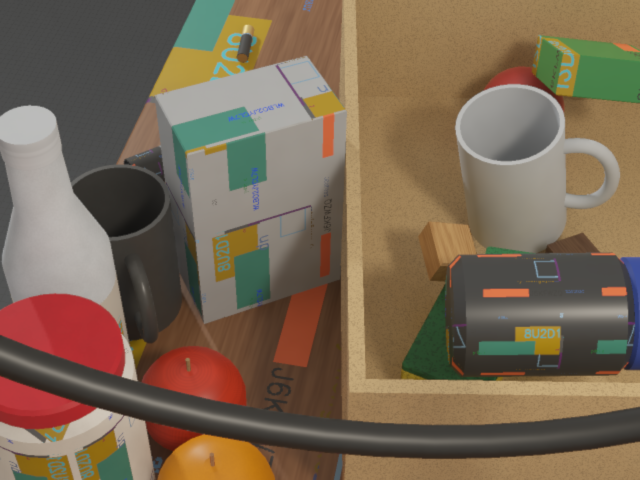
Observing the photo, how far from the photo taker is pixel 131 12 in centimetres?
211.2

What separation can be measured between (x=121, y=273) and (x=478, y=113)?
270mm

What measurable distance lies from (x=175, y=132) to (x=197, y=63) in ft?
1.050

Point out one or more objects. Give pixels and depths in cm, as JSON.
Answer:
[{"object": "block", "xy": [444, 246], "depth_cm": 70.4}, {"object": "box", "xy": [254, 185], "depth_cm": 66.8}]

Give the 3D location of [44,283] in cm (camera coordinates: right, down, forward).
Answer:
(-14.8, 2.3, 57.4)

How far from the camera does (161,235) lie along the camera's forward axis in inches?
26.76

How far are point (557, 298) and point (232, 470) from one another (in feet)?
0.665

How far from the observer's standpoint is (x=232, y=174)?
653 mm

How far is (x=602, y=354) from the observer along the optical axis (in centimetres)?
59.1

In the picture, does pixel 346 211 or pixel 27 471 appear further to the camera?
pixel 346 211

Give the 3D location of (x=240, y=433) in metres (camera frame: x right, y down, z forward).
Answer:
(-0.024, 0.058, 0.318)

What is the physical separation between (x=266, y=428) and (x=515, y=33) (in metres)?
0.610

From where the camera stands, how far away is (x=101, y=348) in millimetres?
534

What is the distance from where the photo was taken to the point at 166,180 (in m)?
0.713

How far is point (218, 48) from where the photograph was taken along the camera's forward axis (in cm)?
96.2

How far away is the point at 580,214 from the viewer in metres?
0.813

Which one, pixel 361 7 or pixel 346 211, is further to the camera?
pixel 361 7
